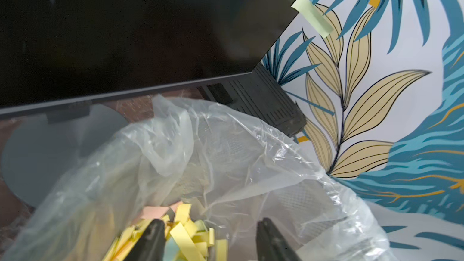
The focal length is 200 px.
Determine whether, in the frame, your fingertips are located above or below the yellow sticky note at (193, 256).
above
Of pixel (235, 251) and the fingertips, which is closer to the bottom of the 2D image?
pixel (235, 251)
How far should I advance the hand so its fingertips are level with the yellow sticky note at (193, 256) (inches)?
4.3 inches
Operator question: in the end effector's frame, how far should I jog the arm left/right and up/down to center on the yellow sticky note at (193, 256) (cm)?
left 2.4 centimetres, down 21.6 centimetres
